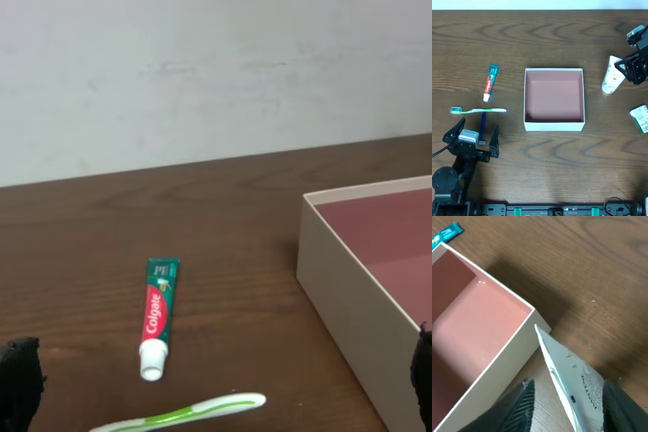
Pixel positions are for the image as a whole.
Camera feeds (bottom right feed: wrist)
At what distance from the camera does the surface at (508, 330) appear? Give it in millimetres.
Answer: 332 millimetres
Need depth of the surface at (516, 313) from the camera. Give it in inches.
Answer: 13.3 inches
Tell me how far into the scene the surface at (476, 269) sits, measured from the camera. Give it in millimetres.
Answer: 286 millimetres
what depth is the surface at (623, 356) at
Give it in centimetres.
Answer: 26.9 centimetres
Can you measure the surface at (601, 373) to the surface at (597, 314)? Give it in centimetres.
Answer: 9.0 centimetres
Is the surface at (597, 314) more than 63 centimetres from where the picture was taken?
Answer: no
